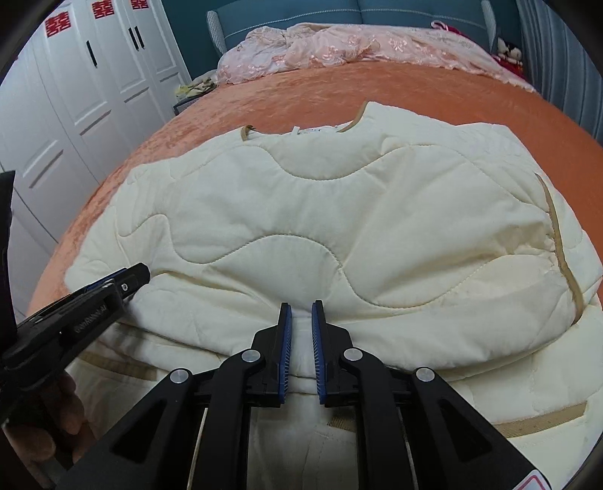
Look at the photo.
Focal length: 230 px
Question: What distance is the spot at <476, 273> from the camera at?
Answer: 9.7 centimetres

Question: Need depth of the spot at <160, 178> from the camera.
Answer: 20.3 centimetres

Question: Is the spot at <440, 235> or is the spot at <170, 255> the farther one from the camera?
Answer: The spot at <170, 255>

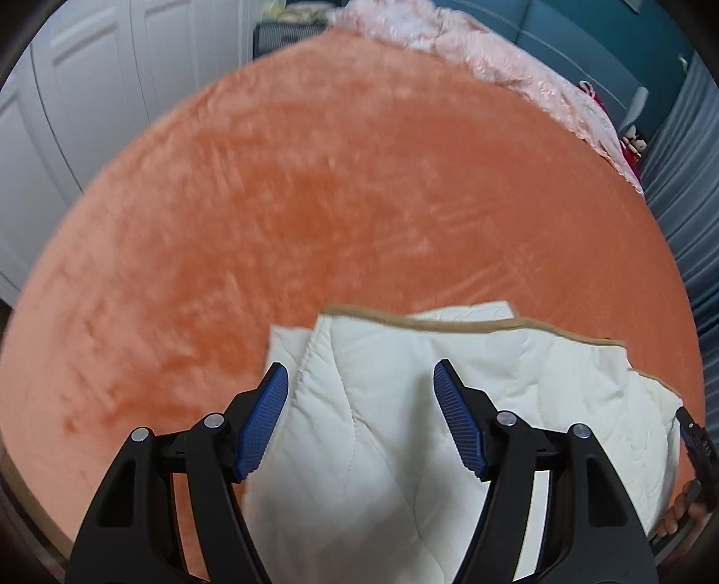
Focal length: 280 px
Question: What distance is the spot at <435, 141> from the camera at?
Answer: 38.4 centimetres

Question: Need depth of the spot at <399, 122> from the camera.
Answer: 39.2 centimetres

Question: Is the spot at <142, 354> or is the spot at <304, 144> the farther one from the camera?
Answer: The spot at <304, 144>

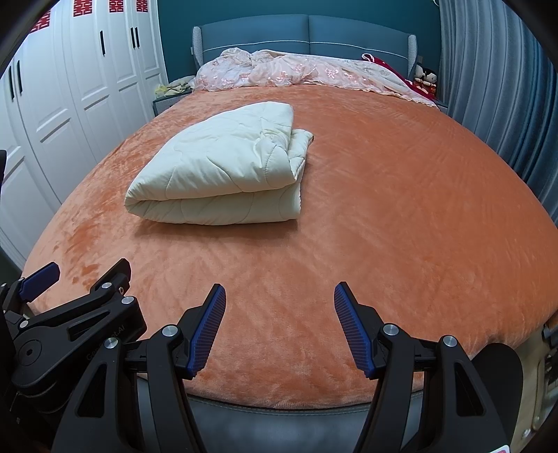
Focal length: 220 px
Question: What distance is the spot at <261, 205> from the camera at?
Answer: 28.4 centimetres

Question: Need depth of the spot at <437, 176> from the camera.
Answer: 40.1 centimetres

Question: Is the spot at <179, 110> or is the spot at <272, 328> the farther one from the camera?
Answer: The spot at <179, 110>

